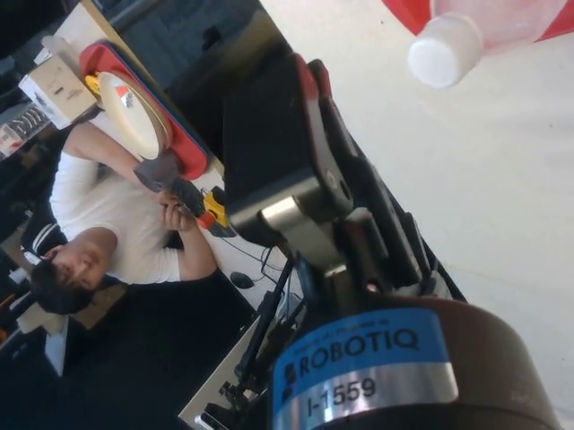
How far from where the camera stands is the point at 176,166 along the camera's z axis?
1381 millimetres

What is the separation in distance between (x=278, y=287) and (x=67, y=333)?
7.993 ft

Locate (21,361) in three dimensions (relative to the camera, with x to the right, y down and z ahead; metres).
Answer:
(-1.661, 0.852, 3.426)

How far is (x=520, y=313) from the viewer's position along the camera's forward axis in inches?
32.72

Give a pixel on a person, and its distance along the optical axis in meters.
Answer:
(108, 225), 1.839 meters

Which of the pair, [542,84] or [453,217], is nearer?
[542,84]

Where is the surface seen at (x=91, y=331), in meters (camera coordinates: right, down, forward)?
(-1.174, 0.637, 3.262)

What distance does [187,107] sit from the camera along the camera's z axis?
5.464 feet

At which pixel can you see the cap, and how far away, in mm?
[446,49], 271 mm

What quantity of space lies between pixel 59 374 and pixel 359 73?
10.006ft

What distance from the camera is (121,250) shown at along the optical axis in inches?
73.41

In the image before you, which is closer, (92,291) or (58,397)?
(92,291)

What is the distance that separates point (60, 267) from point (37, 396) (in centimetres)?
184.3

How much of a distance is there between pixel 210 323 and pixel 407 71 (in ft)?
8.22

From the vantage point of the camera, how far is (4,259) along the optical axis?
10.125ft

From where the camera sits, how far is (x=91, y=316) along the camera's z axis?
325.8cm

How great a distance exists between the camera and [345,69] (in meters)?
0.68

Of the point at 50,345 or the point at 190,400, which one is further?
the point at 50,345

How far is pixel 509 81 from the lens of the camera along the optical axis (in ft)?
1.77
